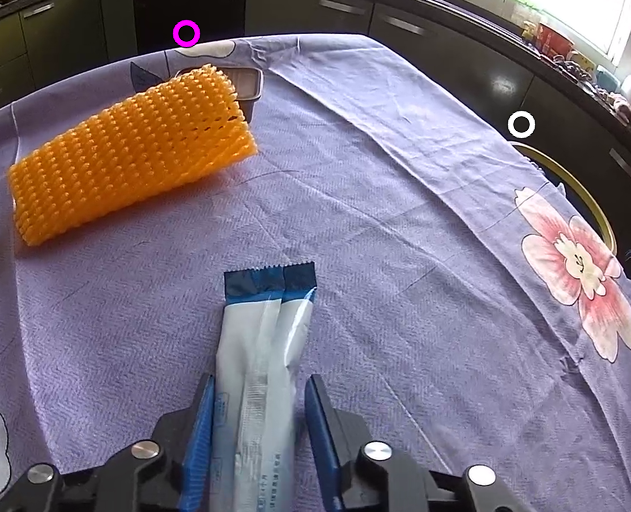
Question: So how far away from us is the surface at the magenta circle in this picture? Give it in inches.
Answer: 40.5 in

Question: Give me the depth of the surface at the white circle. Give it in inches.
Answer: 26.9 in

